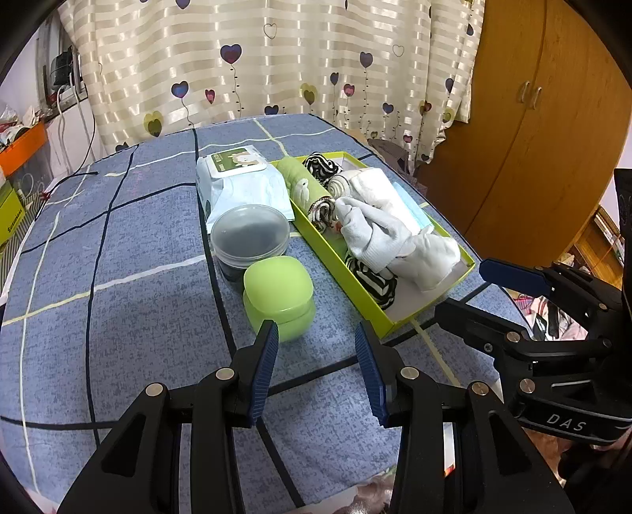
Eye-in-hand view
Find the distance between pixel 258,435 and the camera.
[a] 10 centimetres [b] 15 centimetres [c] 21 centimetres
[b]

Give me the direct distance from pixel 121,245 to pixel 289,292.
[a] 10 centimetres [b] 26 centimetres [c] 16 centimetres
[b]

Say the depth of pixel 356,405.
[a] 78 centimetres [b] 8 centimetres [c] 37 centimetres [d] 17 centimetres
[d]

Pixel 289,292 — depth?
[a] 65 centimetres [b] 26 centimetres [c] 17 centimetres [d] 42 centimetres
[c]

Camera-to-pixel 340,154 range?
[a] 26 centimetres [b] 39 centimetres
[b]

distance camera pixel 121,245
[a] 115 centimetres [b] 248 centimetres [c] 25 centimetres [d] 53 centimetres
[c]

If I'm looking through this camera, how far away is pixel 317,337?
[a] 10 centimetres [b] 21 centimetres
[b]

